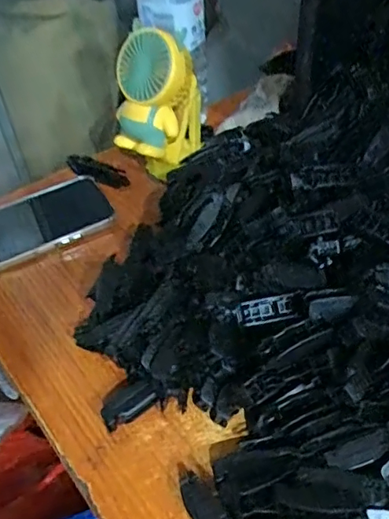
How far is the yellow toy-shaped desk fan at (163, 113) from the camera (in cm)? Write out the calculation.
Edges: (161, 29), (157, 179)
Physical size ≈ 14.5 cm
Apparent size = √((161 - 157)² + (179 - 29)²) = 150 px
Focal length ≈ 510 px
Depth = focal length × physical size / apparent size = 510 × 14.5 / 150 = 49.3 cm
